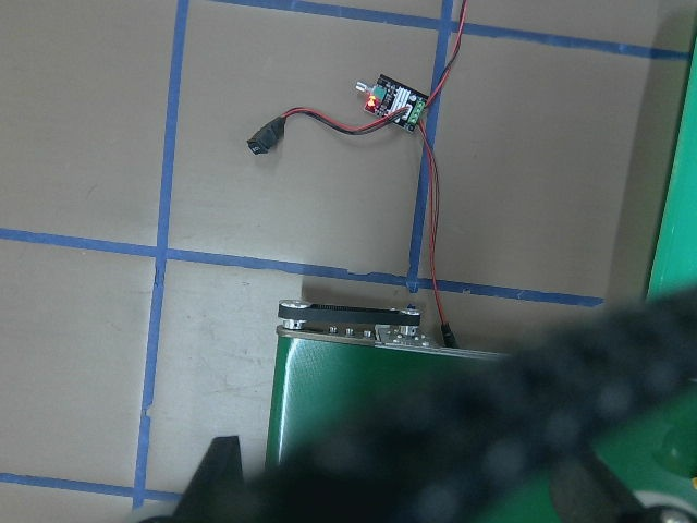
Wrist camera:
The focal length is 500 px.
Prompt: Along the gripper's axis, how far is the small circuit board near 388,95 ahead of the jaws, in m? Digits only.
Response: 0.320

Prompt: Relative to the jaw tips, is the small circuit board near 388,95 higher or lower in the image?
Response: higher

